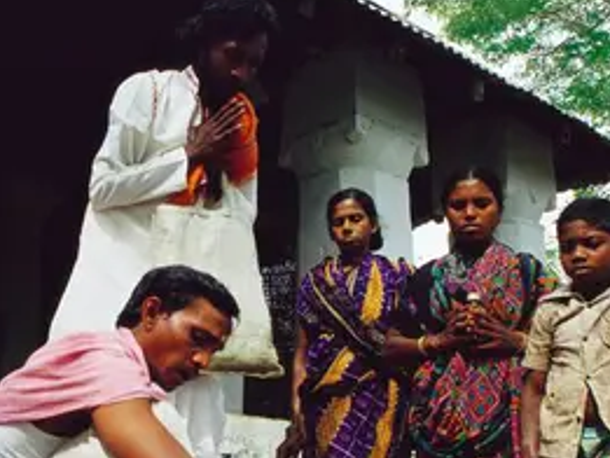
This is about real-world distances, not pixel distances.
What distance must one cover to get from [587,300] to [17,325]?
565 cm

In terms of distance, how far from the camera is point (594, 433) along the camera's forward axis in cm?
300

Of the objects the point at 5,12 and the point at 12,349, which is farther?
the point at 12,349

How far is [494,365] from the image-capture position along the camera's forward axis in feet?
11.2

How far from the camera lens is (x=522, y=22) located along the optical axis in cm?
1148

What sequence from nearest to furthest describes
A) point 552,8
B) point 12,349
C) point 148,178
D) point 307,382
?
point 148,178
point 307,382
point 12,349
point 552,8

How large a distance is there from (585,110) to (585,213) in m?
8.79

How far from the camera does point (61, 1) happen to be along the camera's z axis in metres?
5.81

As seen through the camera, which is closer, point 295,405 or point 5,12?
point 295,405

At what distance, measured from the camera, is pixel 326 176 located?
6171 mm

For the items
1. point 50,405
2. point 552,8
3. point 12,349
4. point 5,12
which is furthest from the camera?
point 552,8

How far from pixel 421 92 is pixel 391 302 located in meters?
3.13

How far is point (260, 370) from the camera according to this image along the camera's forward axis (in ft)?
9.79

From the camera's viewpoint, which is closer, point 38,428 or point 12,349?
point 38,428

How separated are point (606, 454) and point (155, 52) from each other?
4.59 m

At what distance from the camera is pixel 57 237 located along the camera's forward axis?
9178 millimetres

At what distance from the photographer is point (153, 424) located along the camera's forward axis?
6.46 ft

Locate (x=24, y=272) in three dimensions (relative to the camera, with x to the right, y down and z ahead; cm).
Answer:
(-252, 38, 784)

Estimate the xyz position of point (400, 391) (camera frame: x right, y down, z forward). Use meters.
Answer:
(0.39, 0.68, 3.81)

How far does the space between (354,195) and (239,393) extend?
6.28ft

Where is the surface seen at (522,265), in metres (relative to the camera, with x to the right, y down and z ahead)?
(0.83, 0.15, 3.65)

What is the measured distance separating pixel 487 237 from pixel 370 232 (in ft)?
1.81

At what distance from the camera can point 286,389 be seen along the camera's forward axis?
912cm
